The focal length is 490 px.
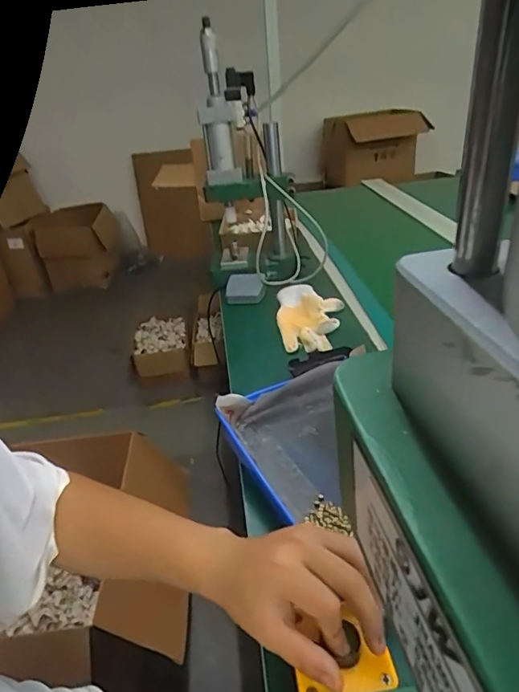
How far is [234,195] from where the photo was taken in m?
0.97

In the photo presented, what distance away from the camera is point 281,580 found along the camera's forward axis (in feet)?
1.11

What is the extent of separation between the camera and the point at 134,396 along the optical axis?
2119 mm

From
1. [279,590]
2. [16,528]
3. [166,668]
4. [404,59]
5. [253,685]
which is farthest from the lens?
[253,685]

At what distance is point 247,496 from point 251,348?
1.511ft

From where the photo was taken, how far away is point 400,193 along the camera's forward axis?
167.6 cm

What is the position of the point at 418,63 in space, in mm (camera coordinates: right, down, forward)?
(194, -345, 597)

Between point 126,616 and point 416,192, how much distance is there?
54.61 inches

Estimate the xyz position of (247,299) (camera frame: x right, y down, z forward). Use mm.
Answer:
(-24, -97, 1008)

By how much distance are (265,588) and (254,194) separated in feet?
2.71

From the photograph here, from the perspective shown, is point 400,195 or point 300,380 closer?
point 300,380

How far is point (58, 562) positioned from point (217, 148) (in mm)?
804

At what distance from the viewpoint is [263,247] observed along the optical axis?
44.12 inches

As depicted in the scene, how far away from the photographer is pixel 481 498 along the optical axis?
0.295 feet

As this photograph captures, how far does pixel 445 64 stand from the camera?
0.51 meters

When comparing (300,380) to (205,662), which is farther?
(205,662)

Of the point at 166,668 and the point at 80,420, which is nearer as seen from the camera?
the point at 166,668

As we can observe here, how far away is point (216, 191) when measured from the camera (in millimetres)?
979

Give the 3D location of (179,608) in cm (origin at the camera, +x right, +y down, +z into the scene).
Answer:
(-16.5, 54.2, 101.1)

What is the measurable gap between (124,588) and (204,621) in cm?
28.2

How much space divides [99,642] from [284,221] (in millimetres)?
895

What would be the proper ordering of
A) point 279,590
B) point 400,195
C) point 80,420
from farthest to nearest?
point 80,420 > point 400,195 > point 279,590

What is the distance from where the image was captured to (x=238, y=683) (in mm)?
1082
